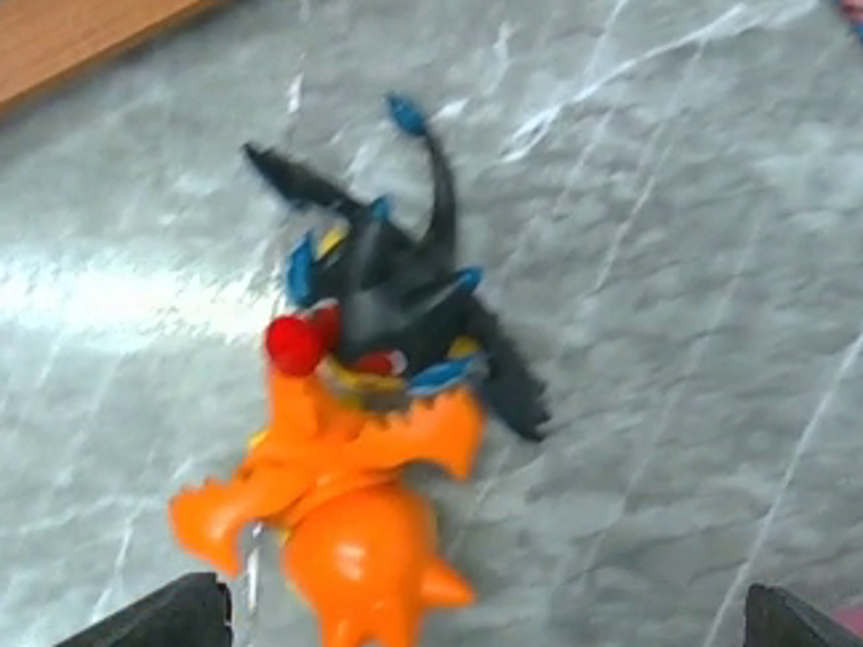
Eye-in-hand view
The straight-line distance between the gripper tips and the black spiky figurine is 9.4 cm.
